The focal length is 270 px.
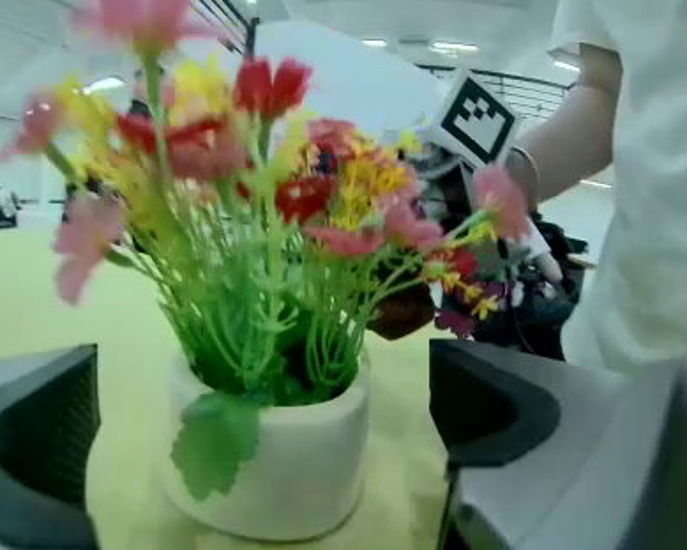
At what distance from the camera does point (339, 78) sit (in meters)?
3.240

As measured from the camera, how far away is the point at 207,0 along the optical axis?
1.955 meters

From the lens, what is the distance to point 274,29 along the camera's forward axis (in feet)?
9.924

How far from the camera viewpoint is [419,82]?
10.724 feet

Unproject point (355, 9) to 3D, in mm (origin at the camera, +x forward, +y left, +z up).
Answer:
(4956, -776, 6691)

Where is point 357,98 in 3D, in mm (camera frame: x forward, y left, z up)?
(3314, -312, 2460)

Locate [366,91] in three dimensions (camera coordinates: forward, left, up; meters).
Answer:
(3.290, -0.449, 2.558)

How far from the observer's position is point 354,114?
3364 mm

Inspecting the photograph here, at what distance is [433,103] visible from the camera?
10.987 feet

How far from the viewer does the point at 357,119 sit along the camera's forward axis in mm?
3383

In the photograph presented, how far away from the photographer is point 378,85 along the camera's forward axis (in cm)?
327.6

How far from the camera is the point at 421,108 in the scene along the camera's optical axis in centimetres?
336.7
